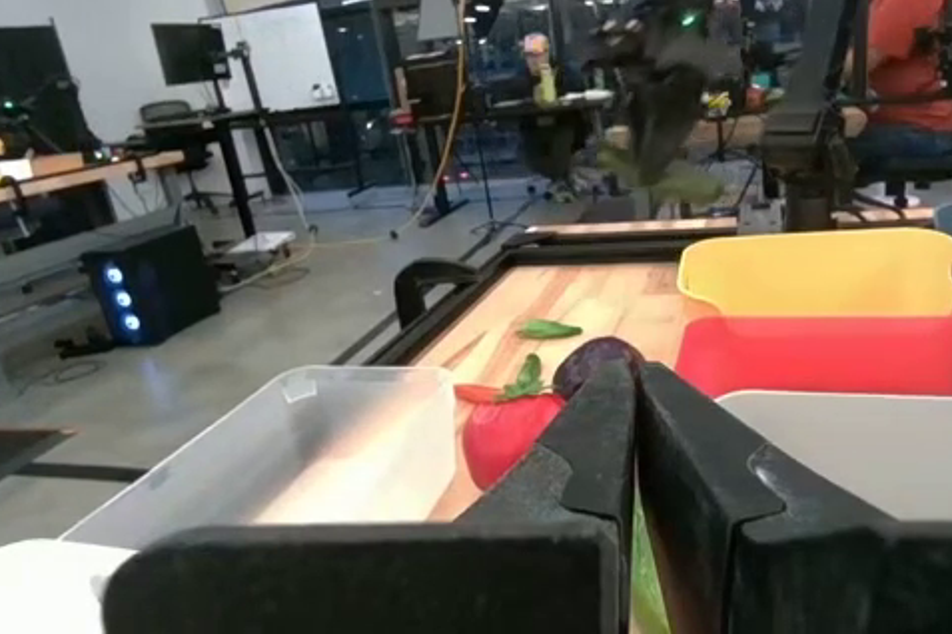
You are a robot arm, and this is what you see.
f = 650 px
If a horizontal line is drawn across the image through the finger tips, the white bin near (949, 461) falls below it.
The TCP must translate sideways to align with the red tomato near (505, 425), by 1.8 in to the left.
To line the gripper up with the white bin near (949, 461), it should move 6.3 in to the right and 4.7 in down.
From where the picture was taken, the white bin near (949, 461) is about 11.5 in away.
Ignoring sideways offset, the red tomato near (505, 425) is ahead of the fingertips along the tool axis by 8.3 in.
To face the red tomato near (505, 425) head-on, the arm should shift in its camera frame down.
